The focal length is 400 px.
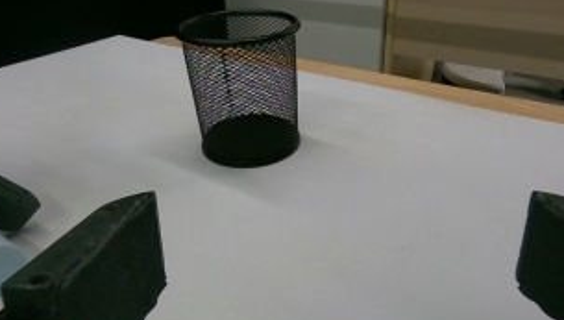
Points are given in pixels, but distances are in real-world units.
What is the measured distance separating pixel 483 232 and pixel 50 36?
59.36 inches

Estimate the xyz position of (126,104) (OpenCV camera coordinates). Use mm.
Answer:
(-164, -58, 439)

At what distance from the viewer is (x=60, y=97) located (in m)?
0.464

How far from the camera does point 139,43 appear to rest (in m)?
0.638

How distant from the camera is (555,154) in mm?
304

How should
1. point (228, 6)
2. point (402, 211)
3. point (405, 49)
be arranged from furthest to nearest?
point (228, 6), point (405, 49), point (402, 211)

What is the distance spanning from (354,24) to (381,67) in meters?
0.185

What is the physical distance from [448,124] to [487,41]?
1126mm

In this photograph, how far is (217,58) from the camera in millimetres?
275

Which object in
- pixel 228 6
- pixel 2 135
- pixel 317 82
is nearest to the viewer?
pixel 2 135

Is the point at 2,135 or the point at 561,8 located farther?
the point at 561,8

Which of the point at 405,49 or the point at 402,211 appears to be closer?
the point at 402,211

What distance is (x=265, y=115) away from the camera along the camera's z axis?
298 mm

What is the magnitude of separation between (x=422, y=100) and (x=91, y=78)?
39.3 cm

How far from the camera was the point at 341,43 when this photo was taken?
1536 mm

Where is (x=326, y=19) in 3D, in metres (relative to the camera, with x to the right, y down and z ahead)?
(0.168, -0.524, 1.525)

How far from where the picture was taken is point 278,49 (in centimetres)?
27.8

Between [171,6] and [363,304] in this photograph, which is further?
[171,6]

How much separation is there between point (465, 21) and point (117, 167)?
4.261 ft

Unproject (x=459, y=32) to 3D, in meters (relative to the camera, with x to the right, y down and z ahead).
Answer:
(0.593, -0.425, 1.328)

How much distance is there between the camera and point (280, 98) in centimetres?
29.9

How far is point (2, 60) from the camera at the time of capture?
4.260ft

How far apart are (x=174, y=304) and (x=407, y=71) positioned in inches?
63.55
